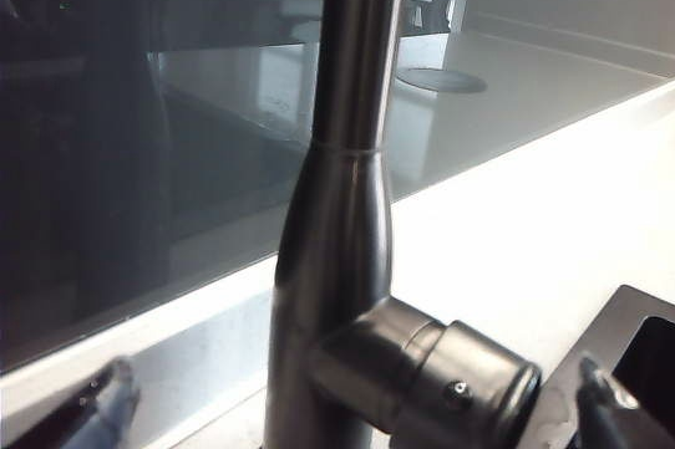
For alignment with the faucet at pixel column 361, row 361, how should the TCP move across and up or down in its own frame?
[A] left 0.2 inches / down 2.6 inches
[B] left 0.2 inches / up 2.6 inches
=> [A]
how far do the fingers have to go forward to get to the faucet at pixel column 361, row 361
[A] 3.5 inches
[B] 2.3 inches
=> [B]
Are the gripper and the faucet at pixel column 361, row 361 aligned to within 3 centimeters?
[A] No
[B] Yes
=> [A]
